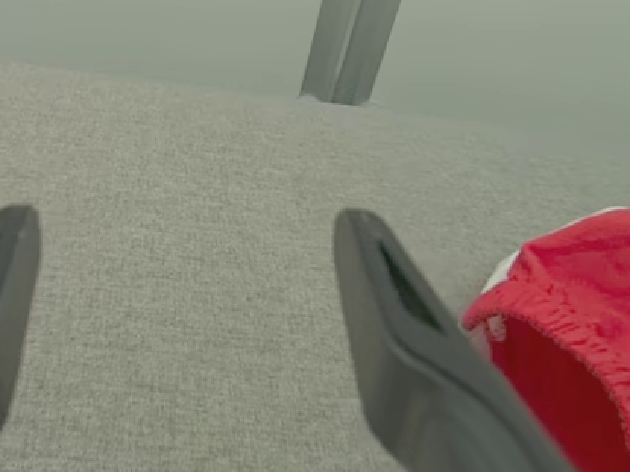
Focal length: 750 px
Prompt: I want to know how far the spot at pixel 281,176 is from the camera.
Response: Roughly 36.4 centimetres

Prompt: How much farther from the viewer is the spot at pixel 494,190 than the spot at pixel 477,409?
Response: Roughly 32.7 centimetres

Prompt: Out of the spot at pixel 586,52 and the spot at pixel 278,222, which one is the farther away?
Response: The spot at pixel 586,52

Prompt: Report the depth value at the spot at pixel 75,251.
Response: Roughly 27.9 centimetres

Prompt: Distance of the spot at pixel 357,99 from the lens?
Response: Roughly 79.8 centimetres

